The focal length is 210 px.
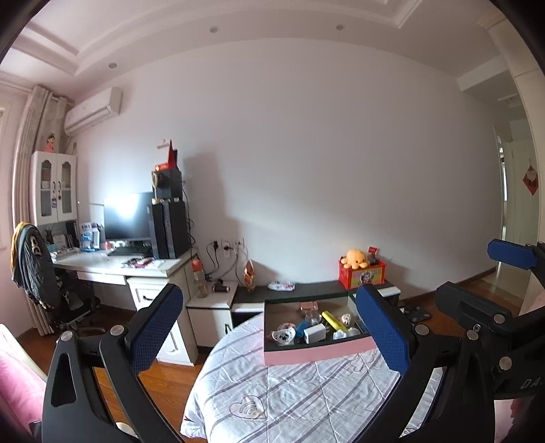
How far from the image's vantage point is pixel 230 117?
1453 mm

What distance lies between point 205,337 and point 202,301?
0.27 m

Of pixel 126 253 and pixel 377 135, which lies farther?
pixel 377 135

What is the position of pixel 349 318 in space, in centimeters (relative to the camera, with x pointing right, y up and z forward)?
(22.7, -26.0, 50.7)

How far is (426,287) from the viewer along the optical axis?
62.88 inches

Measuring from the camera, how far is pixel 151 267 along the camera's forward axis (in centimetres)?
106.9

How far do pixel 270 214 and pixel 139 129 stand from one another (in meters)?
1.39

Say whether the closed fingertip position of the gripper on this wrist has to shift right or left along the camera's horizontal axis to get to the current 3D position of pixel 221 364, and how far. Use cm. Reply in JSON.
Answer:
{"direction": "left", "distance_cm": 10.4}

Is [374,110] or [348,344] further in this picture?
[374,110]

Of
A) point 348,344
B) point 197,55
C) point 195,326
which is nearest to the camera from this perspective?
point 348,344

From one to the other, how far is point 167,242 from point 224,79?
1361mm

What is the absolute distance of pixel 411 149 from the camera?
146.6 cm

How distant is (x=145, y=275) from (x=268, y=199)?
38.33 inches

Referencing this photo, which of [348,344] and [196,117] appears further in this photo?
[196,117]

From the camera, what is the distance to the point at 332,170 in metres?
1.49

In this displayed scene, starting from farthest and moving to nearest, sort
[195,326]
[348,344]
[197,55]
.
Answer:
1. [197,55]
2. [195,326]
3. [348,344]

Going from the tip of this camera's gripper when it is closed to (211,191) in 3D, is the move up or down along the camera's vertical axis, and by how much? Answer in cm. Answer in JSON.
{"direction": "up", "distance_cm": 28.1}

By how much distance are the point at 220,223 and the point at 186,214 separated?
0.28 metres

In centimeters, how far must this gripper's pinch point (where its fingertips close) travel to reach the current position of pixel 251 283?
139.3

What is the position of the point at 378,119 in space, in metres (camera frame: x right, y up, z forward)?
(0.946, 0.898, 1.445)

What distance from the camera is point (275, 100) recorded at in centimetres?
143.9

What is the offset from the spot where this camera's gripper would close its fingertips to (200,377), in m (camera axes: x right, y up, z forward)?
(-0.147, -0.301, 0.225)

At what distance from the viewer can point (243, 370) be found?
0.38m

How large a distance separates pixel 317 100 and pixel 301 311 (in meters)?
1.55

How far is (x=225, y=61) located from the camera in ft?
4.56

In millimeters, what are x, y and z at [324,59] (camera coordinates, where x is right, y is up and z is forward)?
(506, 1460, 1382)

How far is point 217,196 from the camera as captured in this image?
59.50 inches
